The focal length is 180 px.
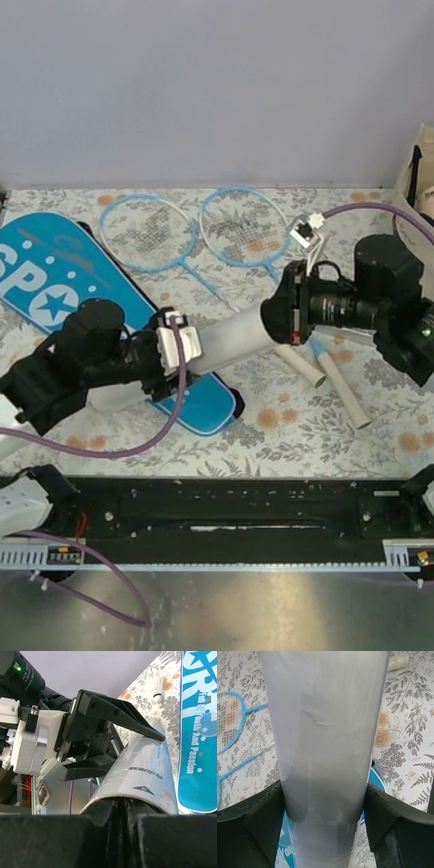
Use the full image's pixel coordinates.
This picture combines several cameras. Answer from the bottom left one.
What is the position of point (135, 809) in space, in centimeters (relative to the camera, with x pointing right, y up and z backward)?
(1.3, -2.4, -8.3)

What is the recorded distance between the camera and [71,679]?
678 millimetres

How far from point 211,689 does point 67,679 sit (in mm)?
495

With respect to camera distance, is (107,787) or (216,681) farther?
(216,681)

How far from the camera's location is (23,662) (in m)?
0.20

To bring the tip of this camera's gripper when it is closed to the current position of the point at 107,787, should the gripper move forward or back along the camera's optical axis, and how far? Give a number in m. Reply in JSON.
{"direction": "back", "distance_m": 0.038}

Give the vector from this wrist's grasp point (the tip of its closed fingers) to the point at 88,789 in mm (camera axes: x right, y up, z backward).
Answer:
(-82, -90, -513)

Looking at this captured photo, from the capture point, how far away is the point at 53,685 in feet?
2.22

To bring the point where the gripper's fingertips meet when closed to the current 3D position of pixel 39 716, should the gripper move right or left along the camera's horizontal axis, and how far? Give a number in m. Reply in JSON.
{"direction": "left", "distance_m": 0.076}

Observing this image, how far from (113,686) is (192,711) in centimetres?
39.5

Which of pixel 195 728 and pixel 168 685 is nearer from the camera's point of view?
pixel 195 728

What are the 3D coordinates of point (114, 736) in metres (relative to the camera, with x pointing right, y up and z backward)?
(0.023, 0.083, -0.651)

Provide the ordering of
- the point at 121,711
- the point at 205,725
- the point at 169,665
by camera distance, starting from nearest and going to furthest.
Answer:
the point at 121,711 < the point at 205,725 < the point at 169,665

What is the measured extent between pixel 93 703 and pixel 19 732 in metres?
0.08

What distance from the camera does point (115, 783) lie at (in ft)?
0.37

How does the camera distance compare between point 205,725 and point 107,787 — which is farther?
point 205,725

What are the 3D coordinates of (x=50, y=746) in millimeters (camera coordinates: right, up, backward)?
(-66, 15, -208)

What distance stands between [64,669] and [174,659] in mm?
382

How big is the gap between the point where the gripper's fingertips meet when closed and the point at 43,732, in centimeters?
8.5

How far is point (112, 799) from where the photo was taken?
0.10 m

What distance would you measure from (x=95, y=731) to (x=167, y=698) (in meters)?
0.39

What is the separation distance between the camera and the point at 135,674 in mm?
725

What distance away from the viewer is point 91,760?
0.26 meters

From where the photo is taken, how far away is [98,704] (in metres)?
0.19

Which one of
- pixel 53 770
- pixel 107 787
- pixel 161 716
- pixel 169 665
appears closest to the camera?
pixel 107 787

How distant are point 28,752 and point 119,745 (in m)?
0.48

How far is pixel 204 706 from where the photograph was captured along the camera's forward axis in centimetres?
43.4
